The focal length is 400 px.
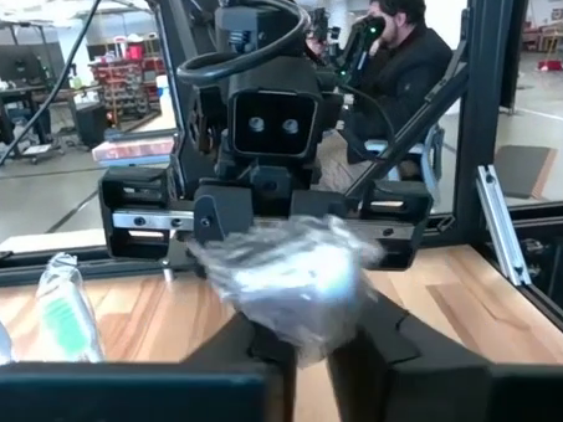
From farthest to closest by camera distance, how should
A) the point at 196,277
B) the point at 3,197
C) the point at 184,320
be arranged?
the point at 3,197 > the point at 196,277 > the point at 184,320

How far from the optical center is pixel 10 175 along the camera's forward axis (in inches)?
160.99

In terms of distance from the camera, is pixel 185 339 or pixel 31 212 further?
pixel 31 212

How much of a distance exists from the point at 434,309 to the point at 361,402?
15.54 inches

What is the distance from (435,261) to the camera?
20.55 inches

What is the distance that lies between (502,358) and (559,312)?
0.100 m

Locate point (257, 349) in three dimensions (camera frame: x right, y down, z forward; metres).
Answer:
(-0.004, 0.021, 0.061)

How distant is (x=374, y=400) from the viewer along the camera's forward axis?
0.065 meters

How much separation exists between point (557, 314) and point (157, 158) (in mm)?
1352

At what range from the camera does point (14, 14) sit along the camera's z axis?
4.123 metres

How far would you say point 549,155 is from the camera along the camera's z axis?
3.293 meters

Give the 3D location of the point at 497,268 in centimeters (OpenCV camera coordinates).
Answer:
(26.2, 7.0, 49.1)

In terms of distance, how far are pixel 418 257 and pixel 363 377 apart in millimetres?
492

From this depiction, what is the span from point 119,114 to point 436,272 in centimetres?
424.9

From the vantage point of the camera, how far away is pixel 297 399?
1.103 ft

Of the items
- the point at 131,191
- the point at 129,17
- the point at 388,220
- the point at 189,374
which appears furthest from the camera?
the point at 129,17

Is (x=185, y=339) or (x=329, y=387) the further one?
(x=185, y=339)

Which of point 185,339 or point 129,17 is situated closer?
point 185,339

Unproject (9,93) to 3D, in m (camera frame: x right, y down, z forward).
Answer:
(-2.689, -1.160, 3.884)

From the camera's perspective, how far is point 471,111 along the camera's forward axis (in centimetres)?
48.7

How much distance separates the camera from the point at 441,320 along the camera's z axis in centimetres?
41.3

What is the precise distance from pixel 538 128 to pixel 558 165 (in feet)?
4.203

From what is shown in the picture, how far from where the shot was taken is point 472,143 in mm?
500
